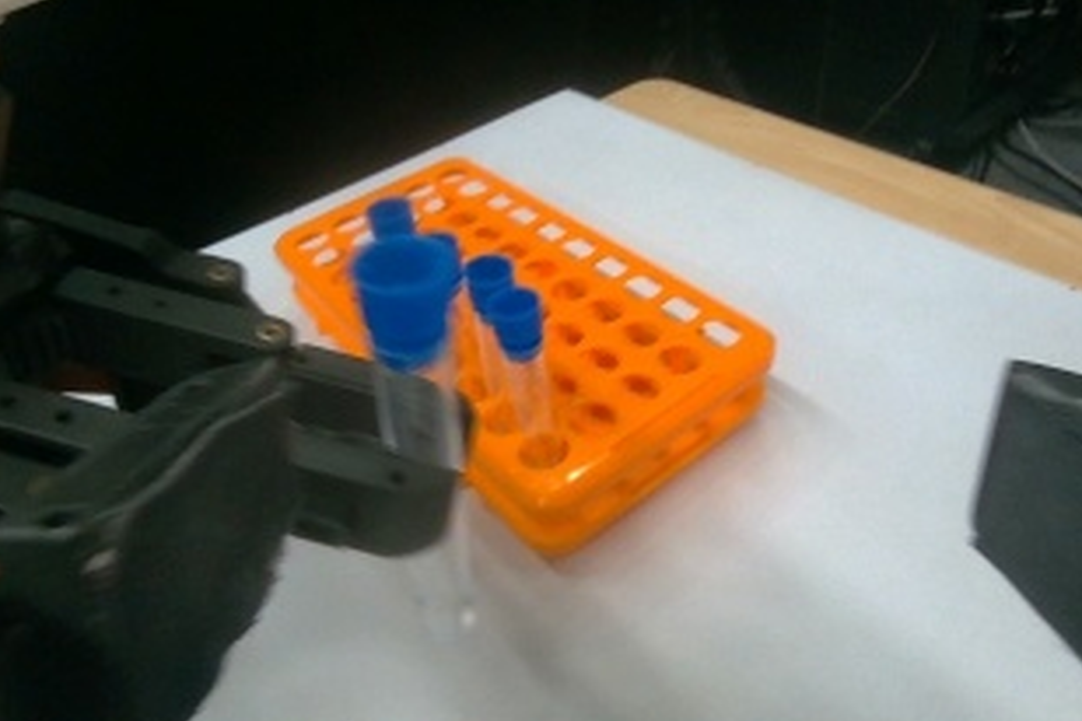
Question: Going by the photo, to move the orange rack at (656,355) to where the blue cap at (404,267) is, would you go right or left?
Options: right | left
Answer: left

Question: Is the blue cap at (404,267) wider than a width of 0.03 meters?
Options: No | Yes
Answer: No

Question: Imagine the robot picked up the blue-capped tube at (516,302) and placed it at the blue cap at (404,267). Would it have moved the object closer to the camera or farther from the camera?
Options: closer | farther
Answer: closer

